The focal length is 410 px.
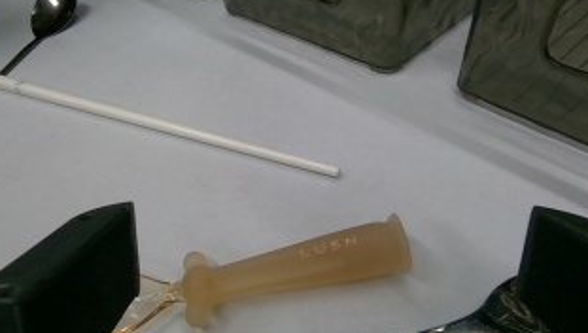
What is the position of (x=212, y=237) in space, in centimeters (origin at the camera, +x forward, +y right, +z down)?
(16.5, -3.3, 2.9)

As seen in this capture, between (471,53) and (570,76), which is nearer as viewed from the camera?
(570,76)

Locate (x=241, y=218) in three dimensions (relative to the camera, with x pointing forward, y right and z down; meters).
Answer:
(0.170, -0.022, 0.022)

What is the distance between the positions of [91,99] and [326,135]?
14.9 centimetres

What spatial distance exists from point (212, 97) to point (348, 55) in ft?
0.267

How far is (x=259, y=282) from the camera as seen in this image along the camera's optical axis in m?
0.139

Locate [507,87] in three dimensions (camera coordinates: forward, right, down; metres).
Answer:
(0.187, 0.095, -0.035)

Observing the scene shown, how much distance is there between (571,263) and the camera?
0.240ft

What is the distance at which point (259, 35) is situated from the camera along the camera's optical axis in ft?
0.908

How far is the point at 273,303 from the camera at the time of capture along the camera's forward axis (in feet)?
0.468

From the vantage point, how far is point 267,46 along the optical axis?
26.5 centimetres

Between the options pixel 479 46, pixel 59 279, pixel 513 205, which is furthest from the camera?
pixel 479 46

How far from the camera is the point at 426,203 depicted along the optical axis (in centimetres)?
16.5

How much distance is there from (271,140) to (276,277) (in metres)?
0.082

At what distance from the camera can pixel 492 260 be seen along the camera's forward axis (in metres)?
0.145

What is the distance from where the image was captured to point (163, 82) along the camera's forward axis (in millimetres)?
251

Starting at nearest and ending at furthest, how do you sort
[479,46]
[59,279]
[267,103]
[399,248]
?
[59,279] < [399,248] < [479,46] < [267,103]

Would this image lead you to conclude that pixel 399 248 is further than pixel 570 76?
No

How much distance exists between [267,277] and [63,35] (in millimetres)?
281

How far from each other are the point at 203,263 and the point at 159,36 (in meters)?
0.201

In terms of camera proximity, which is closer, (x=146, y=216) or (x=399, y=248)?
(x=399, y=248)

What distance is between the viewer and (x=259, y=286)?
0.457 feet

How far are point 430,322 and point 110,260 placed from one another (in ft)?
0.334
